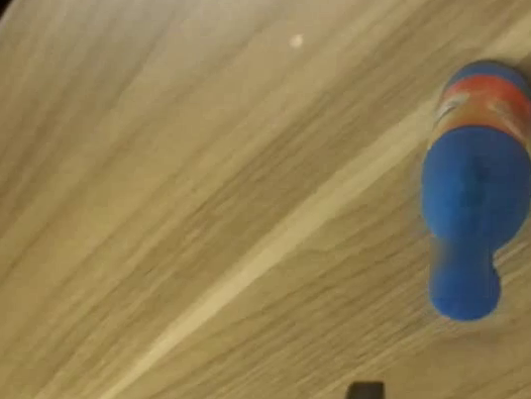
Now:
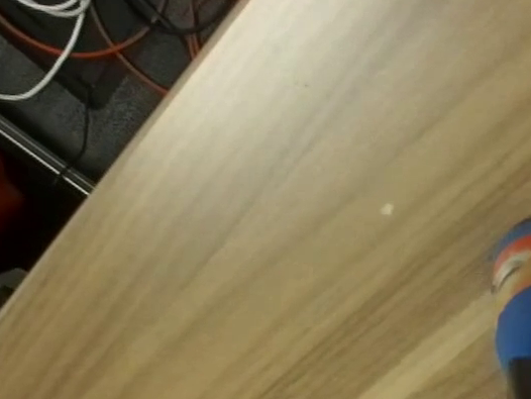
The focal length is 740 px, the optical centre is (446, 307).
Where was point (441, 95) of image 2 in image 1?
out of view
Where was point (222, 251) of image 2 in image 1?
[141, 76]
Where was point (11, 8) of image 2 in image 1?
out of view
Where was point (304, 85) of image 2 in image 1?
out of view
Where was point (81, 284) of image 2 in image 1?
[7, 103]
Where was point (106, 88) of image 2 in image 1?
out of view
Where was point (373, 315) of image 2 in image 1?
[289, 145]
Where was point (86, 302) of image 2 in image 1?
[14, 121]
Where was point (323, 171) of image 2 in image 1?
out of view
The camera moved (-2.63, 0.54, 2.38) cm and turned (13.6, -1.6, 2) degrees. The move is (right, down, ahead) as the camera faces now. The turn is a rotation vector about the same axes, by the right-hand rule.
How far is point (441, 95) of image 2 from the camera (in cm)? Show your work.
Same point in image 1: out of view, so can't triangulate
Depth by eye ≈ 22.7 cm
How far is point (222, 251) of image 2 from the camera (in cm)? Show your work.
Same point in image 1: (141, 76)
Lens distortion: small
With the camera's turn undone = (141, 76) rotated by (-13.6, 1.6, -2) degrees = (173, 270)
Parallax in x = 173 - 222 = -49 px
Pixels from centre = 173 - 446 = -273 px
Depth = (focal length * move right - pixels from centre * move ahead) / parallax = (740 * (-2.63) - (-273) * 2.38) / (-49) = (-1946.2 - (-649.74)) / (-49) = -1296.46 / (-49) = 26.5 cm
